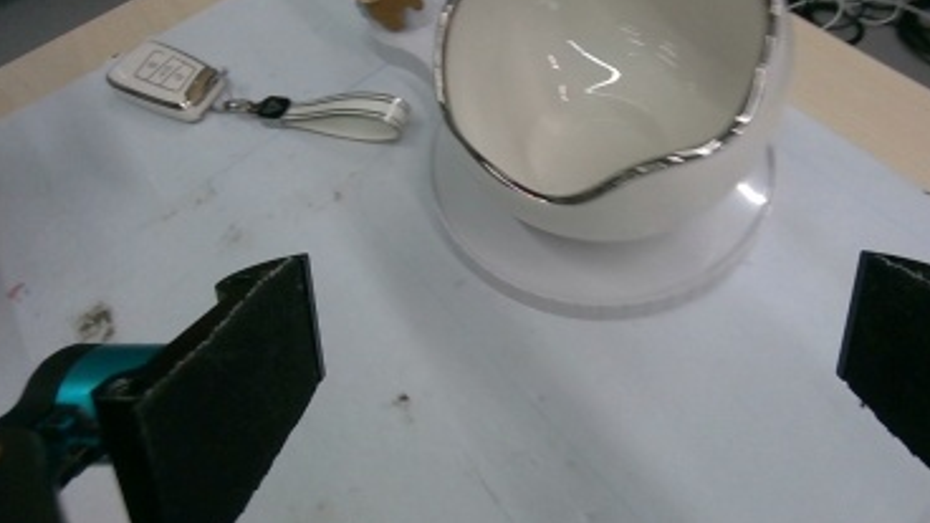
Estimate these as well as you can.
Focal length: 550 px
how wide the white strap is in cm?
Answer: 2.3 centimeters
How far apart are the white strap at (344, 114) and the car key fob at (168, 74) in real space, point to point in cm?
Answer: 12.0 centimeters
